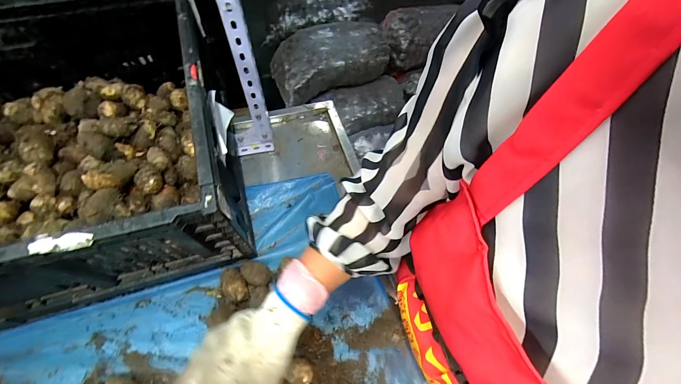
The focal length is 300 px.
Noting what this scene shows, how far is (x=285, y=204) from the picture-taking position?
566 mm

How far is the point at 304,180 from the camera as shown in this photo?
22.80 inches

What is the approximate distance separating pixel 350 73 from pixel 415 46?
33.3cm

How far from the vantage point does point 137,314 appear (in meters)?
0.457

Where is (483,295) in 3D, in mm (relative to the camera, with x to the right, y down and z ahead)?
(93, 67, 194)

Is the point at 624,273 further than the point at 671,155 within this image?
Yes

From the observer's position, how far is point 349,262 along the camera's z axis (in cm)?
34.5

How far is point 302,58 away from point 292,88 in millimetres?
132

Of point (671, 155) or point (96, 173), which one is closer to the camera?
point (671, 155)

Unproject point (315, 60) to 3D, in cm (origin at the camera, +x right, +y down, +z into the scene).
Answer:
(-11.0, -56.9, 129.4)

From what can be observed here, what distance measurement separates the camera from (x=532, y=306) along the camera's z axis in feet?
0.620

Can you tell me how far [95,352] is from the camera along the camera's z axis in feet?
1.392

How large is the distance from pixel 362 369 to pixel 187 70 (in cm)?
46.6

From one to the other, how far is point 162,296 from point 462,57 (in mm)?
517

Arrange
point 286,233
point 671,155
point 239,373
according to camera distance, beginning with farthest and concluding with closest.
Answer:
point 286,233
point 239,373
point 671,155

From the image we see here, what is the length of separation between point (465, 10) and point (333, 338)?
42.5 centimetres

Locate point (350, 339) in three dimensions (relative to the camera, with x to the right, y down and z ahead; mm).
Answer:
(14, 218, 441)

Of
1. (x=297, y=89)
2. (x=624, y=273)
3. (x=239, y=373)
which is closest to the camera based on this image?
(x=624, y=273)

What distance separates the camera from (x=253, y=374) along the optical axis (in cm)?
30.8

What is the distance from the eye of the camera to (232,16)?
437 mm

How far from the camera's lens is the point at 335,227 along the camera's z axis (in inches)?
13.90

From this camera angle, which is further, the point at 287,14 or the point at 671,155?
the point at 287,14

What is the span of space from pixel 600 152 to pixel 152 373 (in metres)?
0.542
